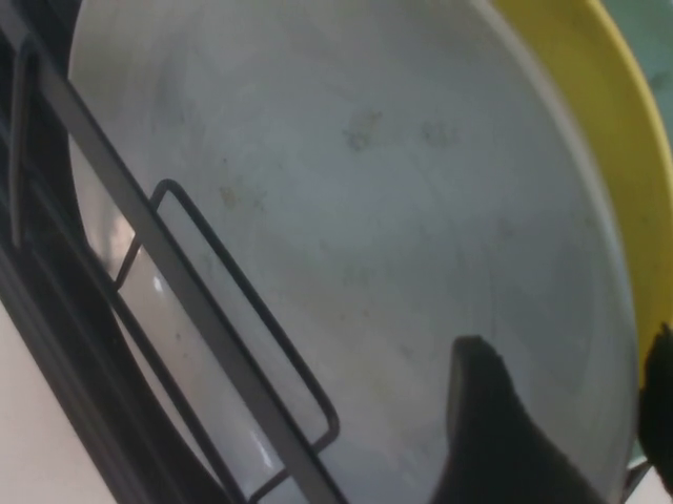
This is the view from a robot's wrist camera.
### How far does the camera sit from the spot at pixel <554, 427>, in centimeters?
around 13.8 centimetres

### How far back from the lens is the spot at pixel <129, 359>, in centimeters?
around 22.4 centimetres

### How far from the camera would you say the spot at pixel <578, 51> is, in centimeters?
around 12.0 centimetres

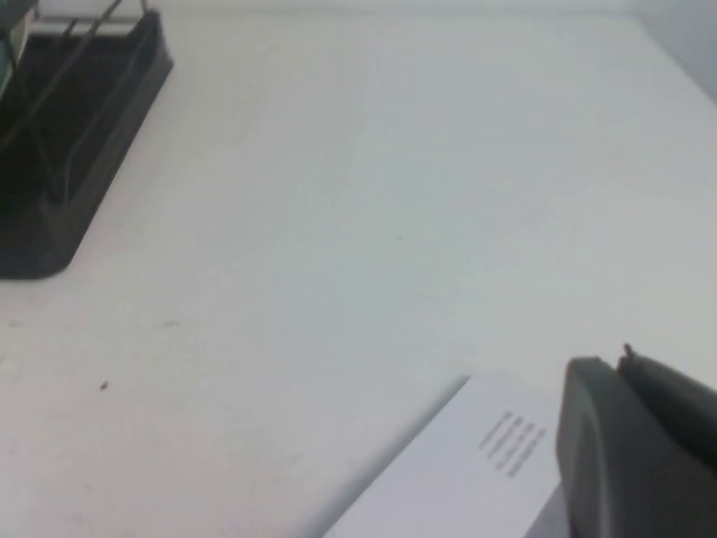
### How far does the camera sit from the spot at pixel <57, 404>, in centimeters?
around 31.9 centimetres

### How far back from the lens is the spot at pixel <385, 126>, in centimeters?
around 54.1 centimetres

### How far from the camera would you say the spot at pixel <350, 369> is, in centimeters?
around 33.4 centimetres

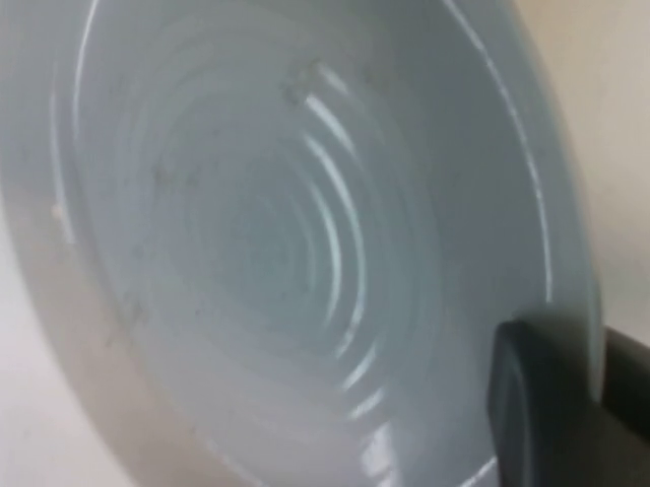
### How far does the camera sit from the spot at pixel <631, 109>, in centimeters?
around 14.1 centimetres

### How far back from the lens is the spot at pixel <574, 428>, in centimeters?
around 7.7 centimetres

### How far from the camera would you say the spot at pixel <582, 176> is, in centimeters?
around 14.7 centimetres

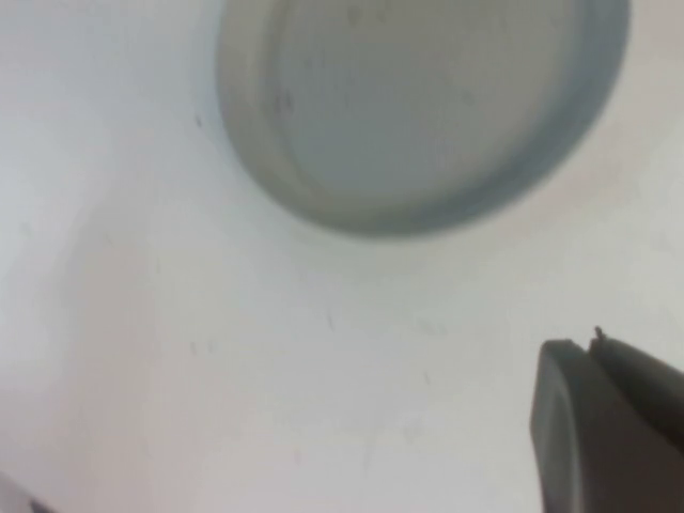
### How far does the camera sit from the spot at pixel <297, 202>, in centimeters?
around 33.4 centimetres

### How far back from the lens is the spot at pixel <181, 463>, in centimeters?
around 35.1 centimetres

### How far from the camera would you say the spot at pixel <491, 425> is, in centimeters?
around 28.8 centimetres

